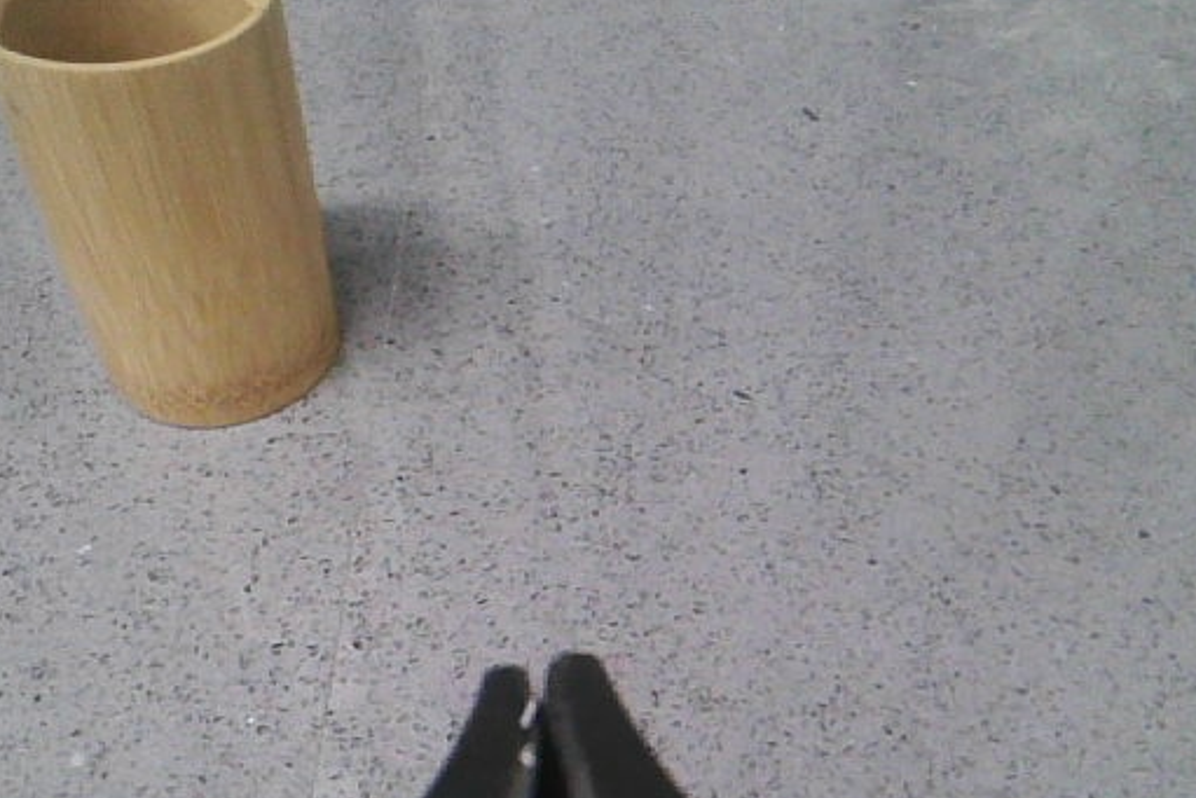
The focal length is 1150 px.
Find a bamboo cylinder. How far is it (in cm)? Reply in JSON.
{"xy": [129, 40], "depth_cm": 34.7}
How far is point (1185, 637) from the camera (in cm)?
32.0
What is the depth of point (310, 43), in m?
0.539
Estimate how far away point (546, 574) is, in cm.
33.5
